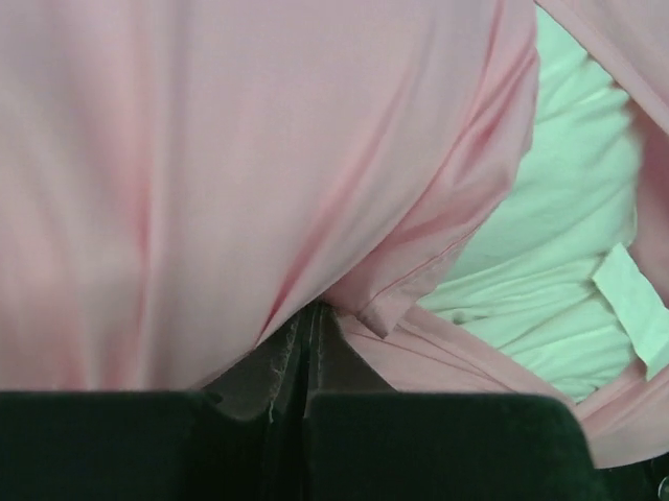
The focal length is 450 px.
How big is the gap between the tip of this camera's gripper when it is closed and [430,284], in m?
0.044

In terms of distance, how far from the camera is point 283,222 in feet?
0.455

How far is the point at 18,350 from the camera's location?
0.134 metres

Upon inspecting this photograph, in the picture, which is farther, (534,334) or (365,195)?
(534,334)

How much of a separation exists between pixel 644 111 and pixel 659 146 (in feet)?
0.091

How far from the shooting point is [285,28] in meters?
0.144

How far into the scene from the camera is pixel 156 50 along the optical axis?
5.32 inches

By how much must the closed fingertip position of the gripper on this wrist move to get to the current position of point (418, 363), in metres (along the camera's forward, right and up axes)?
(0.017, 0.039, -0.021)

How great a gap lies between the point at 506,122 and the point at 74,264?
0.153 meters

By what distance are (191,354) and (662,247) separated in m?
0.236

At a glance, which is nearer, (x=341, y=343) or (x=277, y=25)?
(x=341, y=343)

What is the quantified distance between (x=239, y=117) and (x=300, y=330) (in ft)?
0.228

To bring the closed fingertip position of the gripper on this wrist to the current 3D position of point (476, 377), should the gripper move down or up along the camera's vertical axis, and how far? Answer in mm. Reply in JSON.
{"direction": "down", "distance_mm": 29}

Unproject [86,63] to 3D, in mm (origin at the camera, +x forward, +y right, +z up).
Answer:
(133, -74, 56)

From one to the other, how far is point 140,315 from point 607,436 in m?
0.210

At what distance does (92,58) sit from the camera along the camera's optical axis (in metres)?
0.133

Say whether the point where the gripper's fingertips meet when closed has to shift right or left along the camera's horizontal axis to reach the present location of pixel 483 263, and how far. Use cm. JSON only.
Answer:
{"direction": "right", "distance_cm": 6.7}

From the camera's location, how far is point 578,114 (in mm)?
185

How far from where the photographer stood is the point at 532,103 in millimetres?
173

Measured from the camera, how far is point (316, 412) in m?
0.033

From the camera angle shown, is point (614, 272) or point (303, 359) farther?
point (614, 272)

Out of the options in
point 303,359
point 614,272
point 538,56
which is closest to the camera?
point 303,359

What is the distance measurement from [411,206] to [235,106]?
0.213 ft

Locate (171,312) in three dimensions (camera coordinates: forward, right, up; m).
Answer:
(0.135, -0.049, -0.019)

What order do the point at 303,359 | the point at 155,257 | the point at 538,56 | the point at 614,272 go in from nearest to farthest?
the point at 303,359 < the point at 155,257 < the point at 538,56 < the point at 614,272

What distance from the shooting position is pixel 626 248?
0.712 feet

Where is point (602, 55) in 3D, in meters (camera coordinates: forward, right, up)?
(0.183, 0.109, 0.079)
